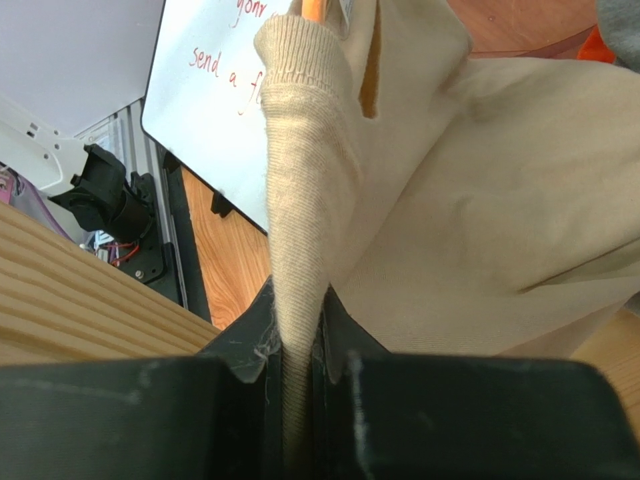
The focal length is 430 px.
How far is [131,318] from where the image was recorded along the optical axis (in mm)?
157

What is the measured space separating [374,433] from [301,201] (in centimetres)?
7.2

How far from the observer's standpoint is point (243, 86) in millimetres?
533

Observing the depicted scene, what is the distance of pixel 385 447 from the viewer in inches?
1.20

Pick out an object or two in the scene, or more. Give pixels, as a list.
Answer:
- beige t-shirt [535, 200]

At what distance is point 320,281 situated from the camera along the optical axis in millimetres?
101

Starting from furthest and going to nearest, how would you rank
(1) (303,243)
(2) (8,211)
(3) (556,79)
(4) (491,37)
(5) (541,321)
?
(4) (491,37), (3) (556,79), (5) (541,321), (2) (8,211), (1) (303,243)

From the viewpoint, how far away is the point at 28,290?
11.7cm

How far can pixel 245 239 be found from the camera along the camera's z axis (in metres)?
0.561

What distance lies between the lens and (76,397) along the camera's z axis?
0.032 meters

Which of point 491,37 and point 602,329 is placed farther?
point 491,37

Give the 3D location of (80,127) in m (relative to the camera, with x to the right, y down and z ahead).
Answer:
(-0.465, -0.219, 0.812)

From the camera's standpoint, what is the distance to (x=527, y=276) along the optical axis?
0.884 ft

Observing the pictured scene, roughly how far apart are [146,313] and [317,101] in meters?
0.113

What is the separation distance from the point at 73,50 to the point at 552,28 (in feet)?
2.378

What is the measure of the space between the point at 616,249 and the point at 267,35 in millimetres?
258

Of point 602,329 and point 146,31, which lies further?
point 146,31

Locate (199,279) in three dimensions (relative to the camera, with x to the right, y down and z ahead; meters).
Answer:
(-0.160, 0.052, 0.561)
